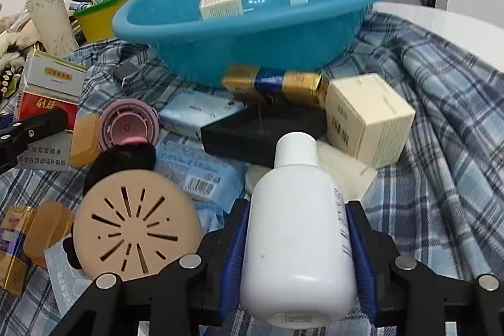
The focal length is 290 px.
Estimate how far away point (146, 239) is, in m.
0.135
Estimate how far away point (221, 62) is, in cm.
24.3
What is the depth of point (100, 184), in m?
0.142
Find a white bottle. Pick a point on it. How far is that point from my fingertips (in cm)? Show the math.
Where the fingertips would meet: at (295, 213), depth ≈ 12.9 cm
White bottle: at (298, 227), depth ≈ 8.8 cm
Forward = object depth - fingertip depth = 8.8 - 12.9 = -4.1 cm
Right of the fingertips ≈ 0.1 cm
Down from the fingertips ≈ -0.7 cm
Straight-line distance = √(forward² + right² + down²) = √((-4.1)² + 0.1² + (-0.7)²) = 4.2 cm
